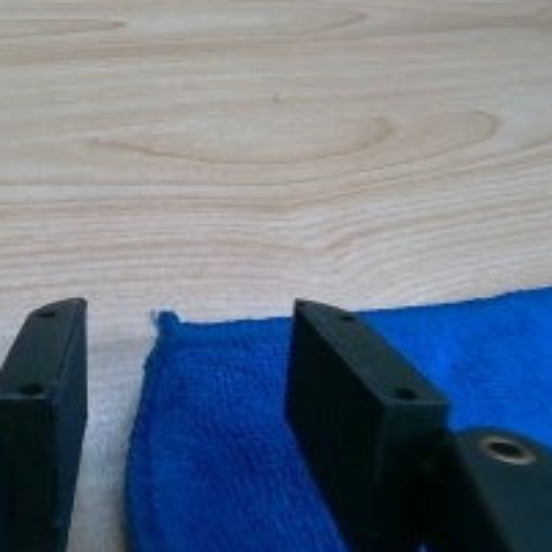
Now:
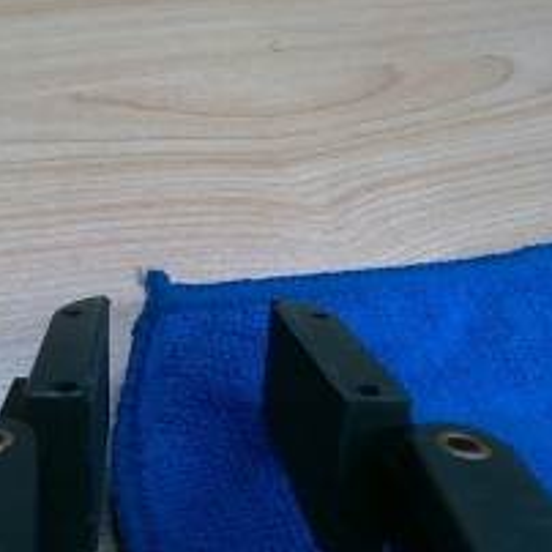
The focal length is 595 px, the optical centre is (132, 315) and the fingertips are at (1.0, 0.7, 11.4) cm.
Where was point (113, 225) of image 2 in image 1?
[126, 263]
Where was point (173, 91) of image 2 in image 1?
[183, 138]
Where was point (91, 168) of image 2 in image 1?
[106, 209]
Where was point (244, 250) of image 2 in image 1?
[247, 289]
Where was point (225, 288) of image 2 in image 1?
[229, 326]
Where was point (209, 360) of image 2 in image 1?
[214, 393]
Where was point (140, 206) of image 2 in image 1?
[152, 246]
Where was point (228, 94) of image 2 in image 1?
[233, 142]
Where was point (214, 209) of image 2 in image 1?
[220, 250]
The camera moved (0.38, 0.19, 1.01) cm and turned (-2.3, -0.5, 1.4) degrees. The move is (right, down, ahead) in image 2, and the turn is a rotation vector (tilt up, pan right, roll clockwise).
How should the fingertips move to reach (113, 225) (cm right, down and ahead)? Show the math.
Match in image 1: (126, 263)
Lens distortion: small
Corrected for the turn = (126, 263) rotated by (2.3, 0.5, -1.4) degrees = (130, 239)
Parallax in x = 130 - 113 = 17 px
Pixels from centre = 130 - 132 = -2 px
Depth = (focal length · move right - pixels from centre · move ahead) / parallax = (595 · 0.38 - (-2) · 1.01) / 17 = (226.1 - (-2.02)) / 17 = 228.12 / 17 = 13.4 cm
Right of the camera = (x - centre x) · depth / focal length = (113 - 132) · 13.4 / 595 = -0.4 cm
Down from the camera = (y - centre y) · depth / focal length = (225 - 315) · 13.4 / 595 = -2.0 cm
From the fingertips = (right, down, depth) - fingertips = (-0.4, -2.0, 13.4) - (1.0, 0.7, 11.4) = (-1.4, -2.7, 2.0) cm
Would the fingertips close on that exact spot? no
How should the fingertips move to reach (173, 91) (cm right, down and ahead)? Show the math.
Match in image 1: (183, 138)
Lens distortion: small
Corrected for the turn = (183, 138) rotated by (2.3, 0.5, -1.4) degrees = (184, 110)
Parallax in y = 110 - 91 = 19 px
Pixels from centre = 110 - 315 = -205 px
Depth = (focal length · move down - pixels from centre · move ahead) / parallax = (595 · 0.19 - (-205) · 1.01) / 19 = (113.05 - (-207.05)) / 19 = 320.1 / 19 = 16.8 cm
Right of the camera = (x - centre x) · depth / focal length = (173 - 132) · 16.8 / 595 = 1.2 cm
Down from the camera = (y - centre y) · depth / focal length = (91 - 315) · 16.8 / 595 = -6.3 cm
From the fingertips = (right, down, depth) - fingertips = (1.2, -6.3, 16.8) - (1.0, 0.7, 11.4) = (0.2, -7.0, 5.4) cm
Would the fingertips close on that exact spot? no
